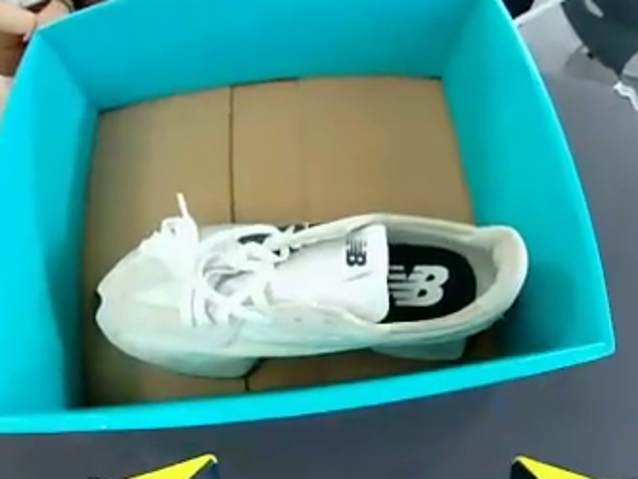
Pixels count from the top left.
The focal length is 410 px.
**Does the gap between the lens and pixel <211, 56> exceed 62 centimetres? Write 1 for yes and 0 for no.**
0

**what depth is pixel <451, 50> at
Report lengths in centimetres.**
34.8 centimetres

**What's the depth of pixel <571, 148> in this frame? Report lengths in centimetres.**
38.6 centimetres

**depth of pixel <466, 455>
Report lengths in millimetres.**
278 millimetres

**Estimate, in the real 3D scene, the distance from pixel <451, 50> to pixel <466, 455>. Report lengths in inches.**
14.5 inches

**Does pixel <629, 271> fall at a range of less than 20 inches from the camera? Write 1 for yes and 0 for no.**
1

